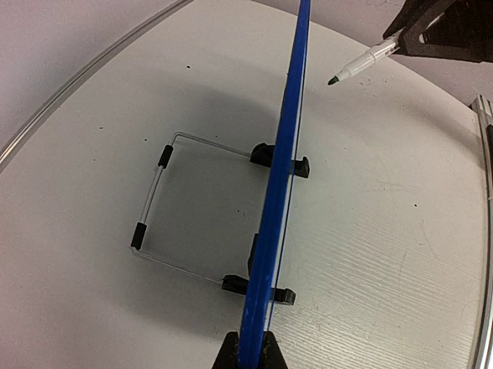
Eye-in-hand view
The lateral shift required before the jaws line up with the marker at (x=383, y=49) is 82 mm right.
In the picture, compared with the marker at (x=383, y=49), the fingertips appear lower.
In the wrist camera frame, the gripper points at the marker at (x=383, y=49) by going up.
